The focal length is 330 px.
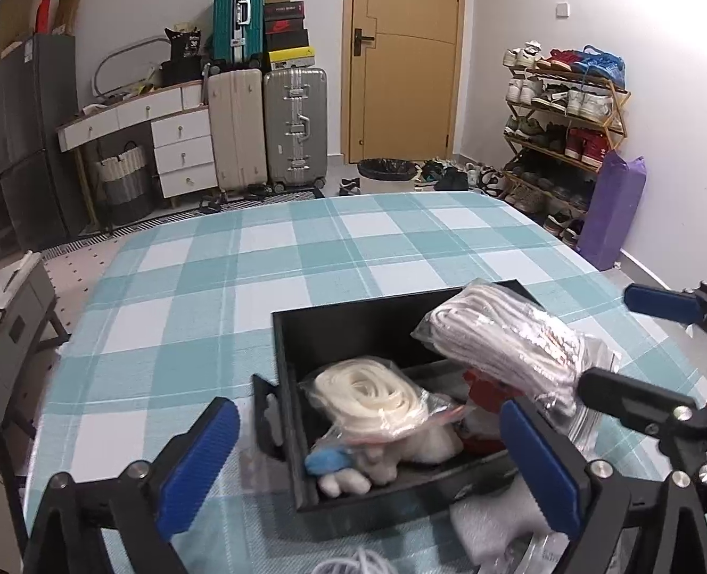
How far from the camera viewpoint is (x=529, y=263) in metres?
0.389

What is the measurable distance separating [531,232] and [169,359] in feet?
1.721

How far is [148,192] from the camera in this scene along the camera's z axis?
64.86 inches

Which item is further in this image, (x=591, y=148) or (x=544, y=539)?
(x=591, y=148)

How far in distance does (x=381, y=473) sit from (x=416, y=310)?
4.15 inches

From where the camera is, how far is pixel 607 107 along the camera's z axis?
3.032 ft

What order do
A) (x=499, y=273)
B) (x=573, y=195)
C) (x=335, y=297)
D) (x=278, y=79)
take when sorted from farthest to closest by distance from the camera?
(x=278, y=79)
(x=573, y=195)
(x=499, y=273)
(x=335, y=297)

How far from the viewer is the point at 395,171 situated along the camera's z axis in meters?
1.356

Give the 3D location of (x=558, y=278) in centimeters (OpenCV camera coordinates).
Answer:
(26.3, -1.5, 36.2)

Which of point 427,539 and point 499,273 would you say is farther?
point 499,273

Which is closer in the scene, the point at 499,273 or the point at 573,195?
the point at 499,273

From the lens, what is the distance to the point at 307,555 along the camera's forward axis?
5.23 inches

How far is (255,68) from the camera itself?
1.413 metres

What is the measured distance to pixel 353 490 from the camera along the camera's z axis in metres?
0.147

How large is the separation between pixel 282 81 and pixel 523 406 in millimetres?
1835

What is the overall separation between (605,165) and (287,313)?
56.89 inches

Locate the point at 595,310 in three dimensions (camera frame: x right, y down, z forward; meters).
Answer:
(0.285, 0.023, 0.310)

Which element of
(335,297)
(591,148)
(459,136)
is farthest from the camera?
(459,136)

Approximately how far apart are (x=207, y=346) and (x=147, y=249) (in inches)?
10.21

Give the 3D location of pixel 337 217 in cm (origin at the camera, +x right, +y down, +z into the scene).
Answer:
(-2.4, -10.5, 48.4)

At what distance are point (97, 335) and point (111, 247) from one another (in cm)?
158.3

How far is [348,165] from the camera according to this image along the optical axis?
2.301 metres

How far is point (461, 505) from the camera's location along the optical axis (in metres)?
0.139
